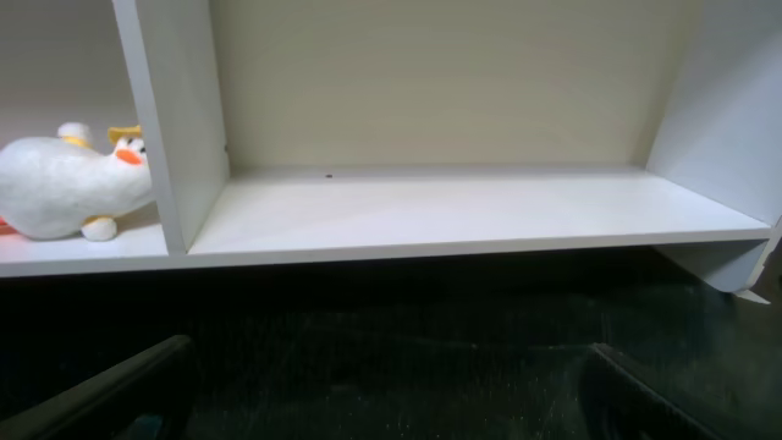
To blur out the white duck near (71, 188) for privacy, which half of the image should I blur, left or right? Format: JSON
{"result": "left"}
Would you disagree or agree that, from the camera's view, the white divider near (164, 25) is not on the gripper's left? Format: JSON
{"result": "disagree"}
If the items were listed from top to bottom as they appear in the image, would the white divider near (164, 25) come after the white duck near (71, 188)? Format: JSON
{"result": "no"}
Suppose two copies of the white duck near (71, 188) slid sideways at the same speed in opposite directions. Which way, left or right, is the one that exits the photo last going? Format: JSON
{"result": "right"}
